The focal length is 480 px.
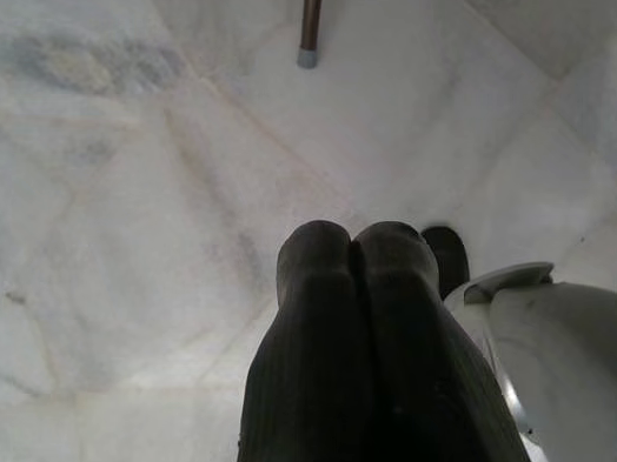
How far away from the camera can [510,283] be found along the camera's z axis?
0.317m

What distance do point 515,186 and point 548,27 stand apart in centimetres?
20.0

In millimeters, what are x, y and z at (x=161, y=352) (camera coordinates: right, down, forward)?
(-204, 168, 673)

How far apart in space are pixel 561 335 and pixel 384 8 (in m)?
0.522

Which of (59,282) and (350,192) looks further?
(59,282)

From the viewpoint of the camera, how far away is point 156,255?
2.173 feet

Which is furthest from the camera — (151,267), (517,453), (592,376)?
(151,267)

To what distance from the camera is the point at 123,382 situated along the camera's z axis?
2.243 ft

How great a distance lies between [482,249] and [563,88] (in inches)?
8.78

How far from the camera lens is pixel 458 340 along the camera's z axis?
0.225 feet

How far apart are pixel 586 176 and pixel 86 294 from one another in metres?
0.680

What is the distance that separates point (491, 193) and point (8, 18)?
0.704 m

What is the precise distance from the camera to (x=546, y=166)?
0.588m

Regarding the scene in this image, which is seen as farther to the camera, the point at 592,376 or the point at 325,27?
the point at 325,27

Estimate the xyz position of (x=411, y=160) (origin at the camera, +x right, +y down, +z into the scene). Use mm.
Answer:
(131, -90, 608)

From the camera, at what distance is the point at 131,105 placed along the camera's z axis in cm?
65.0

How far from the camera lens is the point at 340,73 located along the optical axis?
2.026 feet

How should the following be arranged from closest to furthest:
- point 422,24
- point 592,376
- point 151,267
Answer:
1. point 592,376
2. point 422,24
3. point 151,267

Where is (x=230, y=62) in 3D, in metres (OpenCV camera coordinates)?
(-0.104, -0.224, 0.636)

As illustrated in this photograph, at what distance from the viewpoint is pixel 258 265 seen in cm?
64.4

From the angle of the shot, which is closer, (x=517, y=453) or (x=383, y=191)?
(x=517, y=453)

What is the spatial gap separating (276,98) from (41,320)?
1.504ft

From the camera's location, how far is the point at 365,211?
0.619 meters
